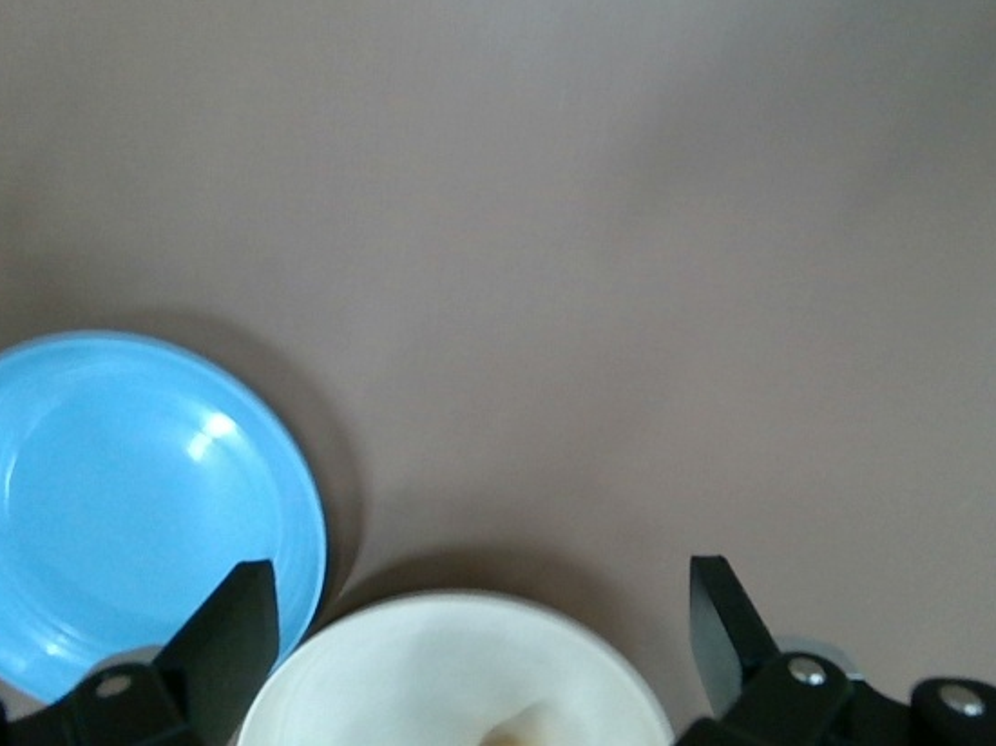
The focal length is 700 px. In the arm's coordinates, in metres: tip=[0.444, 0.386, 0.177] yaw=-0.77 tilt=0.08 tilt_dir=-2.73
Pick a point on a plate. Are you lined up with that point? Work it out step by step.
Plate: pixel (116, 469)
Spot straight below the gripper: (514, 370)
Gap right in the picture ≈ -0.192 m
Gap up in the picture ≈ -0.046 m
Picture right, in the arm's axes = (cos(yaw), sin(yaw)) = (cos(-0.77), sin(-0.77)) = (0.718, -0.696)
Picture up, in the arm's axes = (-sin(yaw), cos(yaw)) = (0.696, 0.718)
Move = gap right * picture right + gap up * picture up = -0.192 * (0.718, -0.696) + (-0.046) * (0.696, 0.718) = (-0.170, 0.101) m
Target = tip + move = (0.444, 0.386) + (-0.170, 0.101) = (0.274, 0.487) m
Length of the move = sqrt((-0.170)^2 + 0.101^2) = 0.198 m
Lined up (within 0.02 m)? 0.198 >= 0.02, so no
